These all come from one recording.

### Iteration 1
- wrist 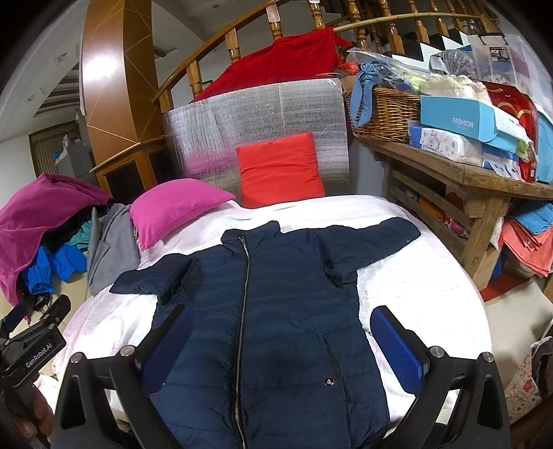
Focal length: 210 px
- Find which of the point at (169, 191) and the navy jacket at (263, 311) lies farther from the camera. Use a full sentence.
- Of the point at (169, 191) and the navy jacket at (263, 311), the one farther from the camera is the point at (169, 191).
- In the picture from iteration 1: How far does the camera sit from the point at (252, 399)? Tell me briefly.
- The point at (252, 399) is at a depth of 27.1 cm.

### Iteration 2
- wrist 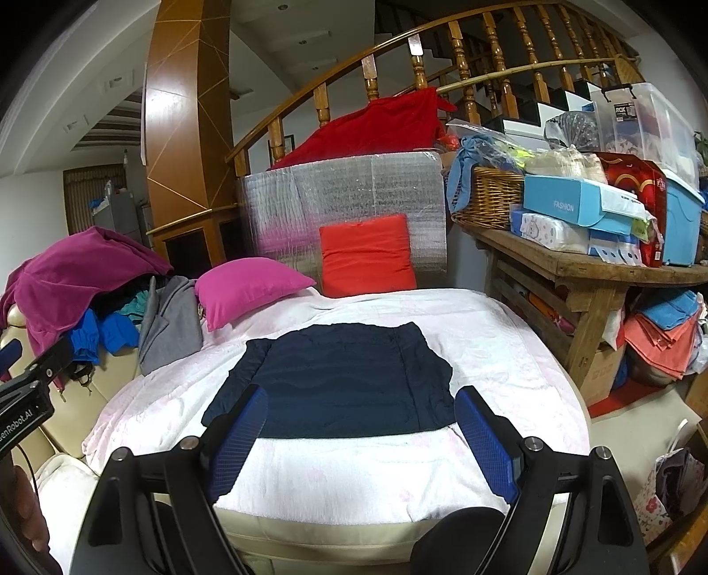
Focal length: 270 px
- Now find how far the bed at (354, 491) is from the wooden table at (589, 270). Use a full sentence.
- The distance of the wooden table at (589, 270) from the bed at (354, 491) is about 68.4 cm.
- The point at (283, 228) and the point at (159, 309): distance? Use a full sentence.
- The point at (159, 309) lies at a distance from the point at (283, 228) of about 71.8 cm.
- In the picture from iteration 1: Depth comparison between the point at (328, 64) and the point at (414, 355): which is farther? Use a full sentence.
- Of the point at (328, 64) and the point at (414, 355), the camera is farther from the point at (328, 64).
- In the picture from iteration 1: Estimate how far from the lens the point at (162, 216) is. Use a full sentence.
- The point at (162, 216) appears at a camera distance of 67.1 cm.
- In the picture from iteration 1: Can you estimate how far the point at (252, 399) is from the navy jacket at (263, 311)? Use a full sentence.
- The actual distance between the navy jacket at (263, 311) and the point at (252, 399) is close to 18.5 cm.
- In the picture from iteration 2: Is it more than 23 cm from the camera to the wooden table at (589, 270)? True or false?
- True
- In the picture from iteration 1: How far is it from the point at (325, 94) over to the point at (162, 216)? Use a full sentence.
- The segment joining the point at (325, 94) and the point at (162, 216) has a length of 95.4 cm.
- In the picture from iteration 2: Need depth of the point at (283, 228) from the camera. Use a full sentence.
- Along the camera's viewing axis, the point at (283, 228) is 129.2 cm out.
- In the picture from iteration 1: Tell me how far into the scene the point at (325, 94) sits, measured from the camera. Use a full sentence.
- The estimated depth of the point at (325, 94) from the camera is 87.4 cm.
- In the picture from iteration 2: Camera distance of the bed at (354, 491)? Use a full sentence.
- The bed at (354, 491) lies at roughly 37.0 cm from the camera.
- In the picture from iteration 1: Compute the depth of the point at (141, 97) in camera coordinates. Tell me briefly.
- The point at (141, 97) sits 79.7 cm from the camera.
